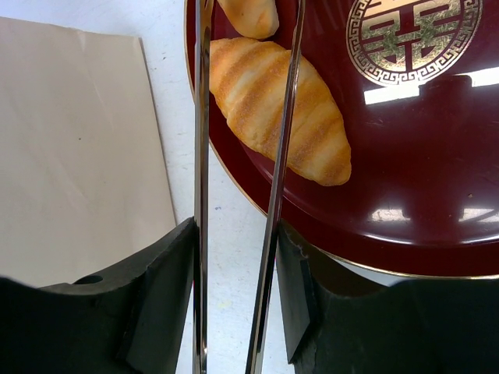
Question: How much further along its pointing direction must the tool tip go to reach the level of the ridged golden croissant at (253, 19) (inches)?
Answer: 5.2 inches from the fingertips.

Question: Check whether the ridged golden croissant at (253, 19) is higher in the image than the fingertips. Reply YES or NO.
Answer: YES.

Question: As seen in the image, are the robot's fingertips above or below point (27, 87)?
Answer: The robot's fingertips appear below point (27, 87) in the image.

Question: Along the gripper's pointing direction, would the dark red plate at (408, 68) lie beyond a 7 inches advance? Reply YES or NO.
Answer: NO

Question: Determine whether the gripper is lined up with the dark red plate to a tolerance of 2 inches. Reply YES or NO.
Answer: NO

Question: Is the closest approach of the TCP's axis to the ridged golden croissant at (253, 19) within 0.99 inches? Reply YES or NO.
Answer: NO

